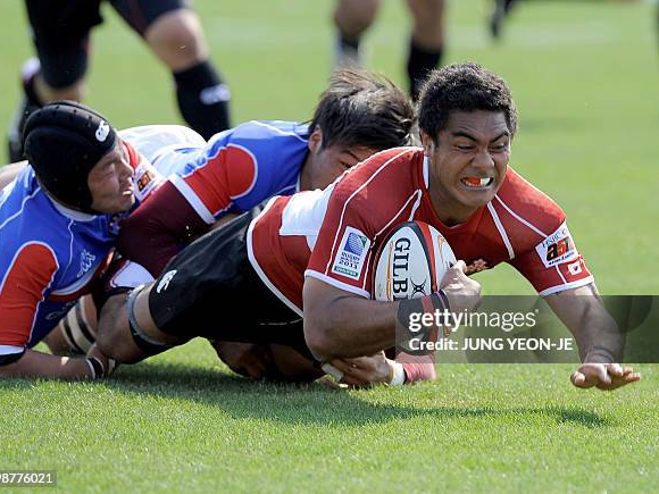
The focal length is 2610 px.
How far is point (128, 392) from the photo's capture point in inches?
409

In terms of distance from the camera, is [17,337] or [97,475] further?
[17,337]

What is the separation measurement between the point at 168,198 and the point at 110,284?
50 centimetres

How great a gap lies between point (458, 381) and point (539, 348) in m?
0.40

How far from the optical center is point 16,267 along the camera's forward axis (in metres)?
10.8

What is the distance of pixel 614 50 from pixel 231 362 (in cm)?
3207

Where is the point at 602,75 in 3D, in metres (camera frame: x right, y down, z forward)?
(3.83, -2.40, 36.59)

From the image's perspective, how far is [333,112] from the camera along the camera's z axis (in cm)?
1159

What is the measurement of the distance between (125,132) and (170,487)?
5814 millimetres

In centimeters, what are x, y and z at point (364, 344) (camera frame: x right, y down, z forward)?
(12, 35, 937)

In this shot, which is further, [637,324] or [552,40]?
[552,40]

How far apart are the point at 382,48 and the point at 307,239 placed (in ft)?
102

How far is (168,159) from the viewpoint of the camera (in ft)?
41.7

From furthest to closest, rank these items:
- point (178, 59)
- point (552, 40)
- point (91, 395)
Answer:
point (552, 40) → point (178, 59) → point (91, 395)

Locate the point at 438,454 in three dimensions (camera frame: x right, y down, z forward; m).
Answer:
(0.35, 0.66, 8.34)

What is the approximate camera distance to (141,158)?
12040 millimetres

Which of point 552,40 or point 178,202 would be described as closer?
point 178,202

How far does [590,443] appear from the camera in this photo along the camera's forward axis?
8.58 metres

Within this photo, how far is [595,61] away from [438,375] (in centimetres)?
2852

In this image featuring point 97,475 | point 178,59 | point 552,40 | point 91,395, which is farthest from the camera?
point 552,40

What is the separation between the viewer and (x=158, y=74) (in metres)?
35.4

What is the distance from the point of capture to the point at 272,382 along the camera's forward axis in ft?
36.5

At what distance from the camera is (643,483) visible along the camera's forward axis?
780 cm
